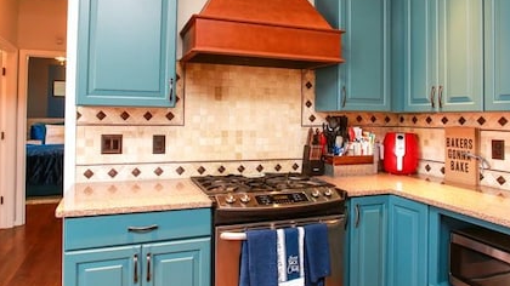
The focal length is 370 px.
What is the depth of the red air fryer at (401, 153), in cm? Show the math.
Endpoints: (401, 132), (401, 174)
Physical span: about 31.6 cm
Span in pixels = 174 - 132 = 42 px
Depth = focal length * physical span / span in pixels = 370 * 31.6 / 42 = 278.4 cm
